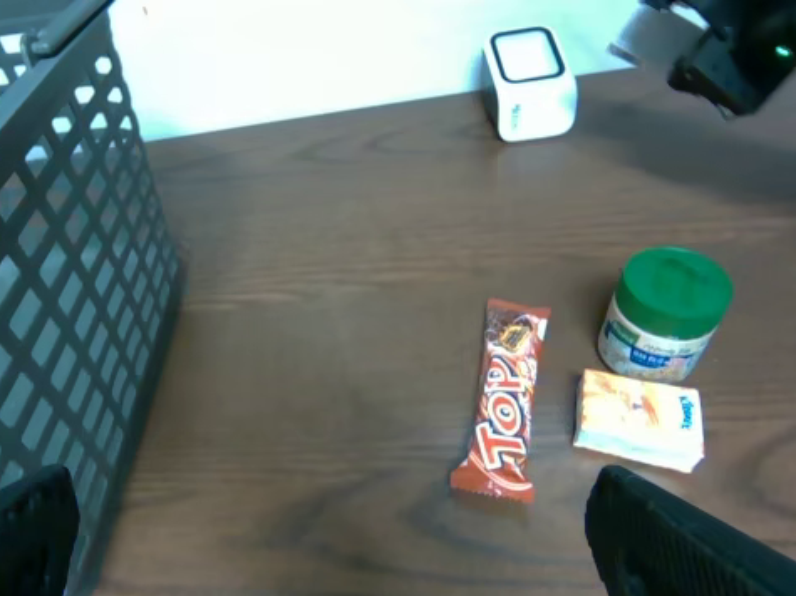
Prompt: If the red TOP candy bar tows the green lid behind it, which way is the pair heading in the image, left or right?
Response: left

Prompt: If the green lid and the red TOP candy bar were packed into a tray keeping their left-to-right order from the photo, which end would the red TOP candy bar go in, right or left?
Response: left

Prompt: In standard image coordinates, where y grows downward, which of the red TOP candy bar or the green lid has the larger y value?
Response: the red TOP candy bar

Prompt: Rejecting the object shown lower in the frame, which of the red TOP candy bar or the green lid would be chosen?
Response: the green lid

